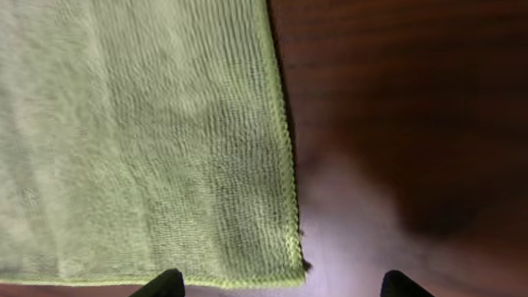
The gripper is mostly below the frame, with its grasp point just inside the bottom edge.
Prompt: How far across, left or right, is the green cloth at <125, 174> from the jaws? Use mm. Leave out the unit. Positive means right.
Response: -65

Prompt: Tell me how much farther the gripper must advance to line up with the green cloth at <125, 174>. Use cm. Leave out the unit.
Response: 5.3

